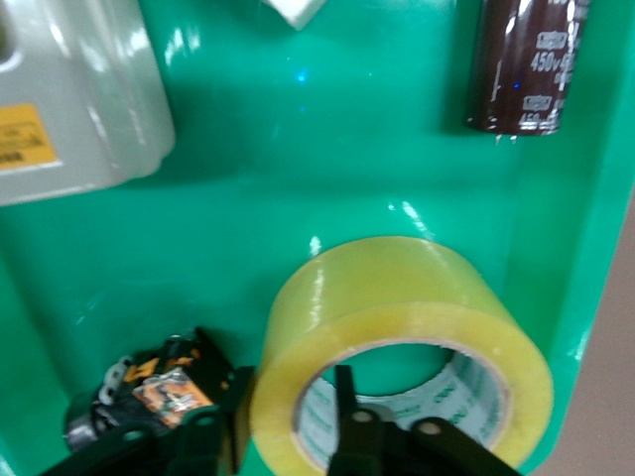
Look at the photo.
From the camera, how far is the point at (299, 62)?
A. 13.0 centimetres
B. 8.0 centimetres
A
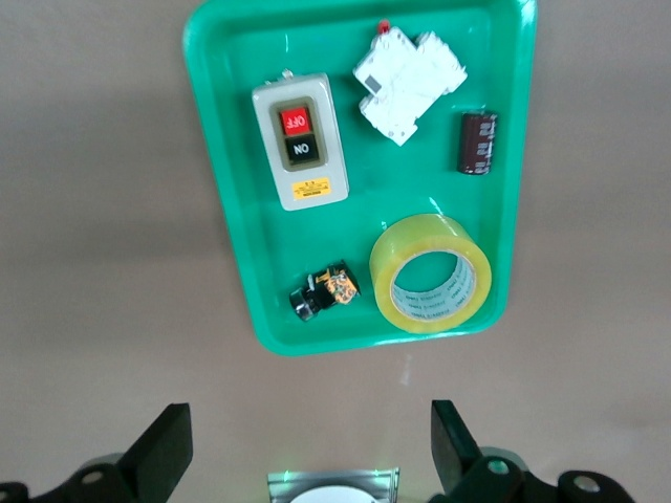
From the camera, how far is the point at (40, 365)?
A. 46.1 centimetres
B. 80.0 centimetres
A
